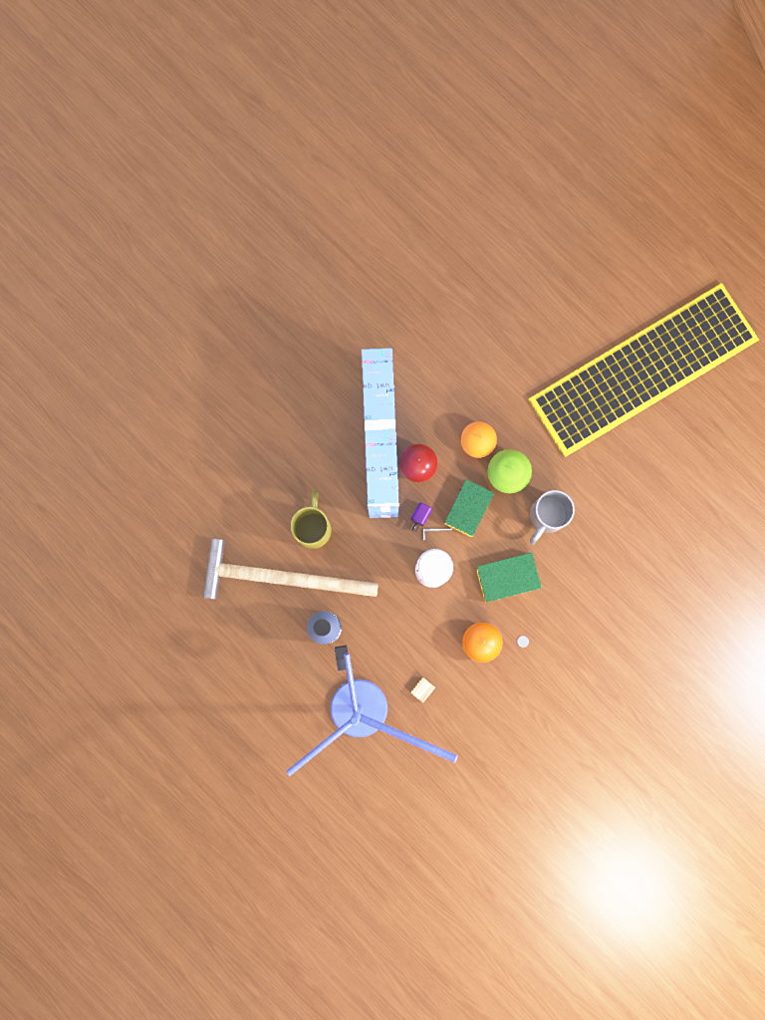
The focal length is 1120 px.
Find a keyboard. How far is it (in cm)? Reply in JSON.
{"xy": [642, 370], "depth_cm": 212.1}
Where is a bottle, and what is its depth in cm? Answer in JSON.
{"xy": [324, 628], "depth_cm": 196.4}
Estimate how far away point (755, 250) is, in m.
2.159
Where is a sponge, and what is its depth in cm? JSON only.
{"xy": [468, 508], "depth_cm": 208.0}
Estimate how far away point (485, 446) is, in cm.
206.5
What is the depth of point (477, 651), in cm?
202.0
